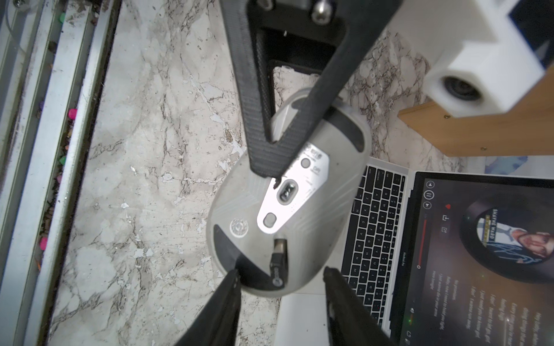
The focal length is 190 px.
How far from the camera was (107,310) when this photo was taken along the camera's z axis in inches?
9.24

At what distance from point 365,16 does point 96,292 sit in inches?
13.77

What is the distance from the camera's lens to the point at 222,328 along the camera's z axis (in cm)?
6.7

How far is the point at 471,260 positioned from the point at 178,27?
50.1cm

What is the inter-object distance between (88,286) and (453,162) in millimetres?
621

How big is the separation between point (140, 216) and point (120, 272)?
0.067 metres

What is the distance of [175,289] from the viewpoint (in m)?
0.255

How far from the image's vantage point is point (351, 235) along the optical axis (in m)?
0.319

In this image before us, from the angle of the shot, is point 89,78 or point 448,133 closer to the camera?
point 89,78

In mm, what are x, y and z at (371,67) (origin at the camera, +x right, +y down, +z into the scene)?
(163, -171, 339)

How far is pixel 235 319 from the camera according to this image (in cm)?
8.5

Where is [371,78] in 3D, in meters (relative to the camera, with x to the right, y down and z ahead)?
(0.163, -0.152, 0.339)

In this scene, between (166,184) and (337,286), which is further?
(166,184)

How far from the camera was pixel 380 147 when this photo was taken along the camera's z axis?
0.344 m

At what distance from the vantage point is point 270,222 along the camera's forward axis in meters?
0.088

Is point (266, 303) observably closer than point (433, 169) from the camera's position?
Yes

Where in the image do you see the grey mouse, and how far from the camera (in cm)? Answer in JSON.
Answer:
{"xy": [240, 204], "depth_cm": 9.1}

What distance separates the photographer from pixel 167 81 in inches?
9.95
